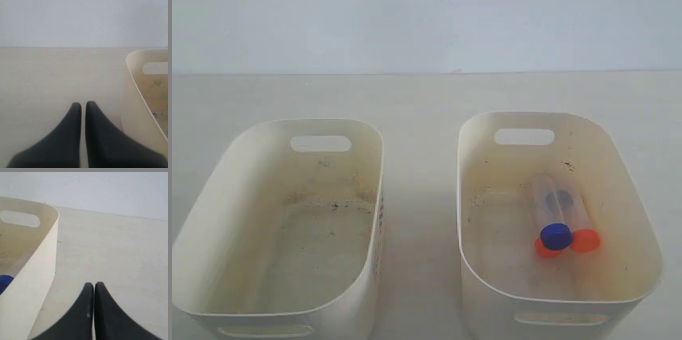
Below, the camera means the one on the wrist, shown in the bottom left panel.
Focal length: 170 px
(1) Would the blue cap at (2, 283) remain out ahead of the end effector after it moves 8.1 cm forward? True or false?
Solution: True
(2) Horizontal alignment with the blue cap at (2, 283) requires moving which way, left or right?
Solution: Left, that's it.
